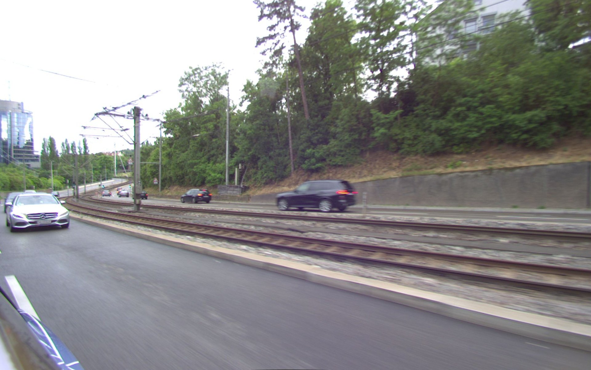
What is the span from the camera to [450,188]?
18.5 metres

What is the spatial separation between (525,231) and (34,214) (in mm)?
17801

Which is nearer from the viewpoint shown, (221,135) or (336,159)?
(336,159)

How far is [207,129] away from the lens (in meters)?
40.2

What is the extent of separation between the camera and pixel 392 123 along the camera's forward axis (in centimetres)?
2544

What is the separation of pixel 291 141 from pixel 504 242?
1118 inches

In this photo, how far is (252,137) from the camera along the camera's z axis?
2977 cm

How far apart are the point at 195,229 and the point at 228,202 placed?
66.3 ft

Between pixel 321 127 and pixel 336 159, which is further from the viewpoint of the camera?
pixel 321 127

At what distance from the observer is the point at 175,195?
1779 inches

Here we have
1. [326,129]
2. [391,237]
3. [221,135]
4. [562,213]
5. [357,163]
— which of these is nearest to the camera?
[391,237]

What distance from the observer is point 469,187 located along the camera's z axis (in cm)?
1792

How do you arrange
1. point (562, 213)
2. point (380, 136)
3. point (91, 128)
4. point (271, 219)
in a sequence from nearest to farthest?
point (271, 219) → point (562, 213) → point (91, 128) → point (380, 136)

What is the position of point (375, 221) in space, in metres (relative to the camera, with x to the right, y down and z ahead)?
(3.28, 1.43, 11.99)

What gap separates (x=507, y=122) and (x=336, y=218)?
12.4 meters

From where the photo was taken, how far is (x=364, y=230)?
9953 mm

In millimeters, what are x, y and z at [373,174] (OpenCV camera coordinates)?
(6267, -727, 23258)

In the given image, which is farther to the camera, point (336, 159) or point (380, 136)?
point (336, 159)

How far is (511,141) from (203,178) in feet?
105

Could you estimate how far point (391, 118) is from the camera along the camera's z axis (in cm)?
2259

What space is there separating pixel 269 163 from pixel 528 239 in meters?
26.7

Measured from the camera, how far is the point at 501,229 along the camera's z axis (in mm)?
9347

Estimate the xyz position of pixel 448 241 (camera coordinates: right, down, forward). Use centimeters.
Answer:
(404, 142, 785)
